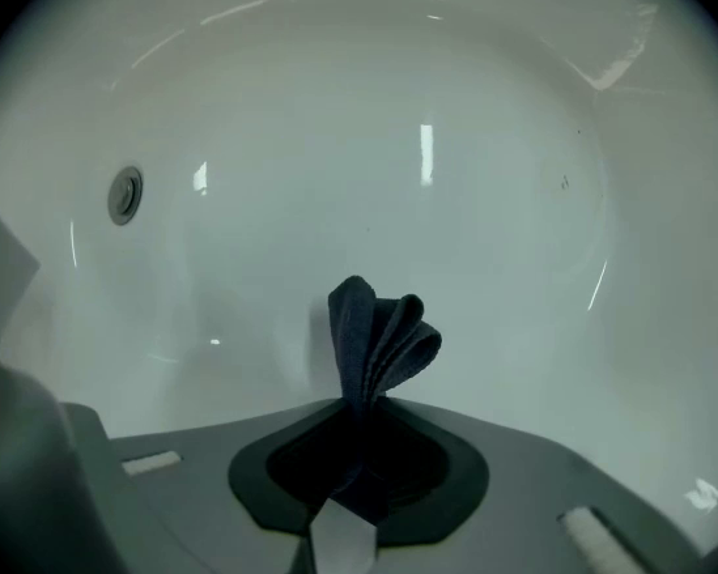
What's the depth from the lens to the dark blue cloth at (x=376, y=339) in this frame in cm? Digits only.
10.3
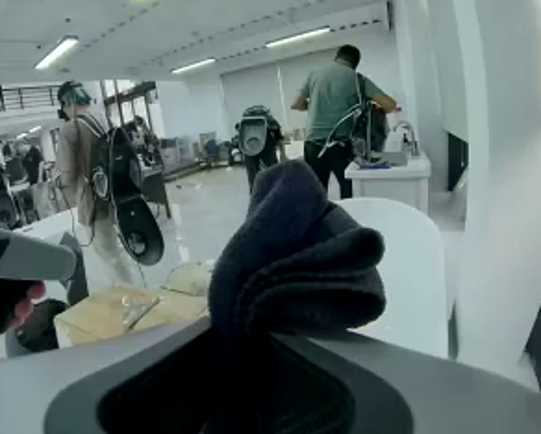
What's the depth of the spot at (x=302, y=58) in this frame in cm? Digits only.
436.7
